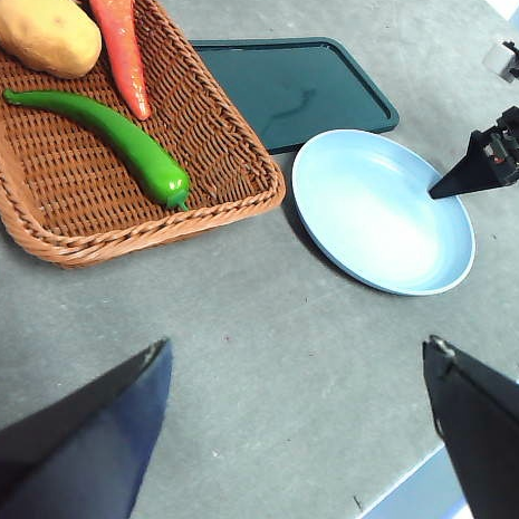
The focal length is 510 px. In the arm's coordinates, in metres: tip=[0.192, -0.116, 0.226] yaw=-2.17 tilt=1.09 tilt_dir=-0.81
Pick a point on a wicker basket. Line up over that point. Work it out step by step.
Wicker basket: at (146, 223)
Spot straight below the gripper: below the image
Error right in the image ≈ -0.048 m
Error up in the image ≈ 0.160 m
Image right, in the arm's axes = (cos(yaw), sin(yaw)) = (cos(-2.17), sin(-2.17)) = (-0.564, -0.826)
Image up, in the arm's axes = (-sin(yaw), cos(yaw)) = (0.826, -0.564)
Move = error right × image right + error up × image up = -0.048 × (-0.564, -0.826) + 0.160 × (0.826, -0.564) = (0.159, -0.051) m
New position = tip + move = (0.192, -0.116) + (0.159, -0.051) = (0.351, -0.167) m
Distance to move = √(0.159² + (-0.051)²) = 0.167 m
Lined up before moving (within 0.02 m)? 0.167 ≥ 0.02, so no
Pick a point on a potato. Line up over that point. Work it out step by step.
Potato: at (40, 28)
Spot straight below the gripper: below the image
Error right in the image ≈ -0.155 m
Error up in the image ≈ 0.321 m
Image right, in the arm's axes = (cos(yaw), sin(yaw)) = (cos(-2.17), sin(-2.17)) = (-0.564, -0.826)
Image up, in the arm's axes = (-sin(yaw), cos(yaw)) = (0.826, -0.564)
Move = error right × image right + error up × image up = -0.155 × (-0.564, -0.826) + 0.321 × (0.826, -0.564) = (0.353, -0.053) m
New position = tip + move = (0.192, -0.116) + (0.353, -0.053) = (0.545, -0.169) m
Distance to move = √(0.353² + (-0.053)²) = 0.357 m
Lined up before moving (within 0.02 m)? 0.357 ≥ 0.02, so no
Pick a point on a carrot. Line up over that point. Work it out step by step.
Carrot: at (118, 45)
Spot straight below the gripper: below the image
Error right in the image ≈ -0.104 m
Error up in the image ≈ 0.354 m
Image right, in the arm's axes = (cos(yaw), sin(yaw)) = (cos(-2.17), sin(-2.17)) = (-0.564, -0.826)
Image up, in the arm's axes = (-sin(yaw), cos(yaw)) = (0.826, -0.564)
Move = error right × image right + error up × image up = -0.104 × (-0.564, -0.826) + 0.354 × (0.826, -0.564) = (0.351, -0.114) m
New position = tip + move = (0.192, -0.116) + (0.351, -0.114) = (0.543, -0.230) m
Distance to move = √(0.351² + (-0.114)²) = 0.369 m
Lined up before moving (within 0.02 m)? 0.369 ≥ 0.02, so no
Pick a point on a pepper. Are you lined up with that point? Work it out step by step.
Pepper: at (132, 142)
Spot straight below the gripper: below the image
Error right in the image ≈ -0.072 m
Error up in the image ≈ 0.255 m
Image right, in the arm's axes = (cos(yaw), sin(yaw)) = (cos(-2.17), sin(-2.17)) = (-0.564, -0.826)
Image up, in the arm's axes = (-sin(yaw), cos(yaw)) = (0.826, -0.564)
Move = error right × image right + error up × image up = -0.072 × (-0.564, -0.826) + 0.255 × (0.826, -0.564) = (0.251, -0.084) m
New position = tip + move = (0.192, -0.116) + (0.251, -0.084) = (0.443, -0.200) m
Distance to move = √(0.251² + (-0.084)²) = 0.265 m
Lined up (within 0.02 m)? 0.265 ≥ 0.02, so no
